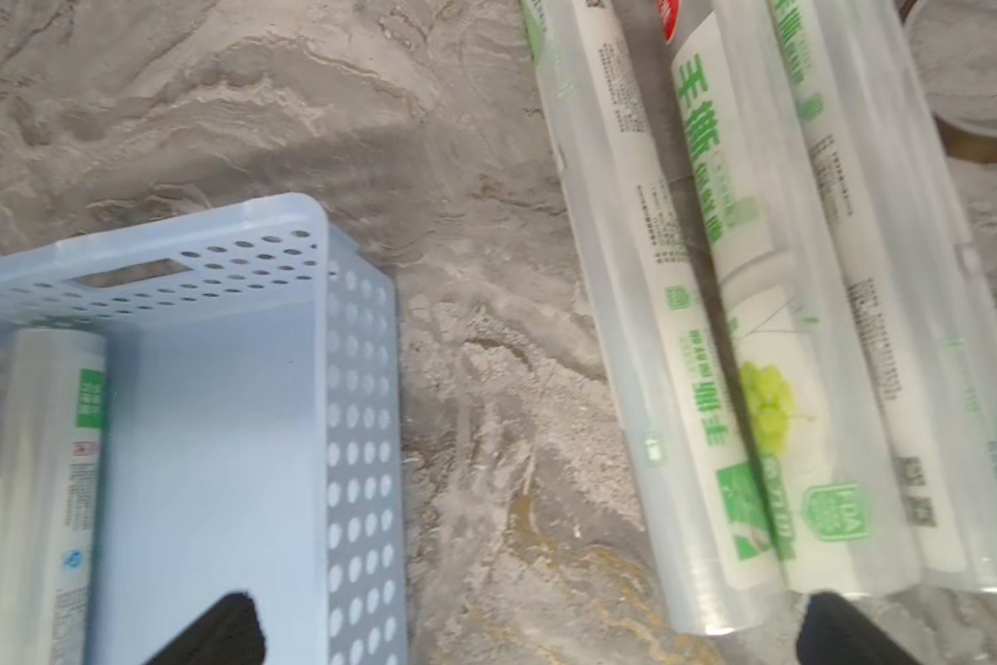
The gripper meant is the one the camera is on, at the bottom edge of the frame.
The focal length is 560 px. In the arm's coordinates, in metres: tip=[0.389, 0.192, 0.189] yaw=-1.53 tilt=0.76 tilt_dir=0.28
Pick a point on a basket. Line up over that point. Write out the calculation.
Basket: pixel (240, 308)
Where the gripper would land: (623, 531)
Error right in the image ≈ -0.218 m
Error up in the image ≈ 0.109 m
Image right, in the arm's axes = (cos(yaw), sin(yaw)) = (cos(-1.53), sin(-1.53)) = (0.041, -0.999)
Image up, in the arm's axes = (-sin(yaw), cos(yaw)) = (0.999, 0.041)
Move = error right × image right + error up × image up = -0.218 × (0.041, -0.999) + 0.109 × (0.999, 0.041) = (0.100, 0.222) m
New position = tip + move = (0.389, 0.192) + (0.100, 0.222) = (0.489, 0.414) m
Distance to move = √(0.100² + 0.222²) = 0.243 m
Lined up to begin with (within 0.02 m)? 0.243 ≥ 0.02, so no
